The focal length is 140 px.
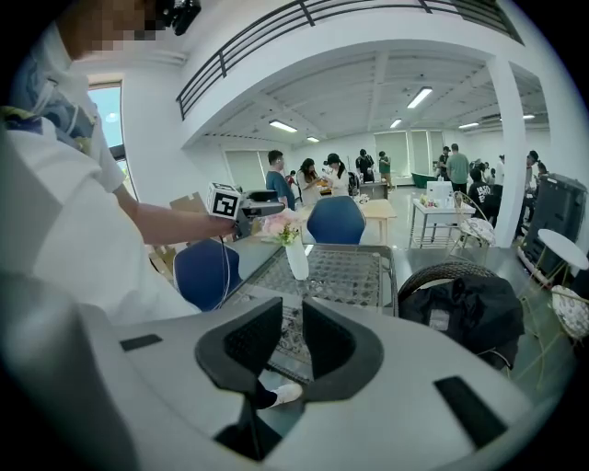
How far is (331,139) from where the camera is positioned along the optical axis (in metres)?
5.188

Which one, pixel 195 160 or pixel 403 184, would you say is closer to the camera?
pixel 195 160

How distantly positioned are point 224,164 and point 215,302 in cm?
388.8

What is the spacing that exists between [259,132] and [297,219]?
490.2 centimetres

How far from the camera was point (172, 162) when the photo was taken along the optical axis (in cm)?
226.0

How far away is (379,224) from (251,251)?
2.399 m

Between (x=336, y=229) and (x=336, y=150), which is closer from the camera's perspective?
(x=336, y=229)

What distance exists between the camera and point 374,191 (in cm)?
359.6

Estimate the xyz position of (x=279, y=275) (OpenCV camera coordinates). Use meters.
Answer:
(-0.069, 0.206, 0.640)

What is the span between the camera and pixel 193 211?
2.633 meters

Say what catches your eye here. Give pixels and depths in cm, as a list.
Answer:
- flowers (279, 229): 41.8 cm
- white vase (295, 261): 52.5 cm

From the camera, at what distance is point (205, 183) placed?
3.050m

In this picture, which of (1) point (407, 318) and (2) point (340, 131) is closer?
(1) point (407, 318)

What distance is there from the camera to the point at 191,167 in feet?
8.821

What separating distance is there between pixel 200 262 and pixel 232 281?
0.909 feet

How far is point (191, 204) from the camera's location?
8.528 ft

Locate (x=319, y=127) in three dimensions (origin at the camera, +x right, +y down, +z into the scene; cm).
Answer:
(94.7, -382.9, 431.4)

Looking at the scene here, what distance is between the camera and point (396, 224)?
2531mm
